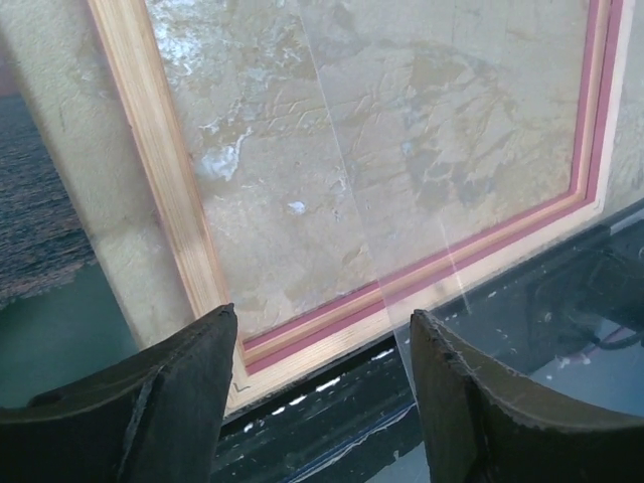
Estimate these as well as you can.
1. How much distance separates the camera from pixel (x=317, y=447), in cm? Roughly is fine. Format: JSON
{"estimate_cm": 30}
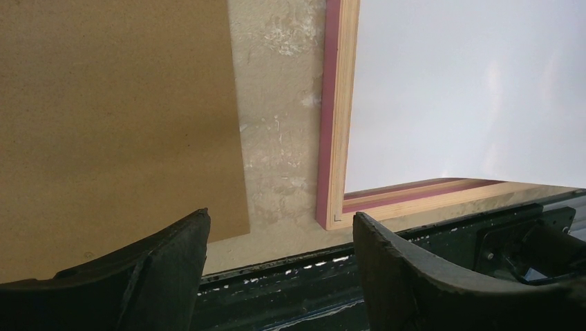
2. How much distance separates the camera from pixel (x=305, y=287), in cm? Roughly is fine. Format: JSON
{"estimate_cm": 30}
